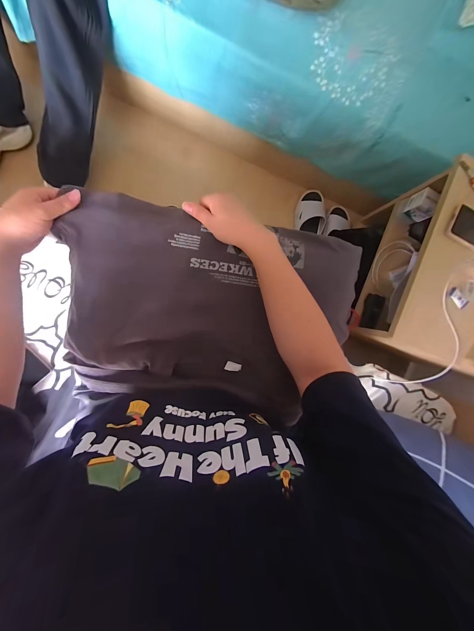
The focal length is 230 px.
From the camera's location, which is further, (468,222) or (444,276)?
(468,222)

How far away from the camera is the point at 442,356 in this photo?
560 millimetres

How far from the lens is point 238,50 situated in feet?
1.840

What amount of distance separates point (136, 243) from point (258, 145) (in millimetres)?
673

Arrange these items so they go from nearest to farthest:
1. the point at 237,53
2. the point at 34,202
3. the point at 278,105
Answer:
the point at 34,202
the point at 237,53
the point at 278,105

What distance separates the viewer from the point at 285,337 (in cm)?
34.6

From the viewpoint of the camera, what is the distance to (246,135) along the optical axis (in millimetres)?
763

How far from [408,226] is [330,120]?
0.382 meters

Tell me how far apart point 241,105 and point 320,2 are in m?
0.255

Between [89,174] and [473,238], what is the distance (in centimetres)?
130.5

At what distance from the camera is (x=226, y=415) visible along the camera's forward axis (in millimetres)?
316

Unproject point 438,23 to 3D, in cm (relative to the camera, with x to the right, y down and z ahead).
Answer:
(47.6, -69.0, 54.1)

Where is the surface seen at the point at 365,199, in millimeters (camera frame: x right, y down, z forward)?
(471, -426, 840)

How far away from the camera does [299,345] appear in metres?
0.333

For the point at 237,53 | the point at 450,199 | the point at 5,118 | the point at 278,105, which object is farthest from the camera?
the point at 5,118

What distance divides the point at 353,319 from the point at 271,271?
0.471m

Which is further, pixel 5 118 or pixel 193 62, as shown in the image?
pixel 5 118

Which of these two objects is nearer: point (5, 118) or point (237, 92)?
point (237, 92)

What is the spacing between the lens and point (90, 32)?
1.794ft

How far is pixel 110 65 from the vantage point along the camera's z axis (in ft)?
2.120

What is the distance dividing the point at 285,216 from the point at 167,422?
91.0 centimetres

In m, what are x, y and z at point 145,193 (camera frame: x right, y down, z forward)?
(-0.327, -0.435, 0.817)

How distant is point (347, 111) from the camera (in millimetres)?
593
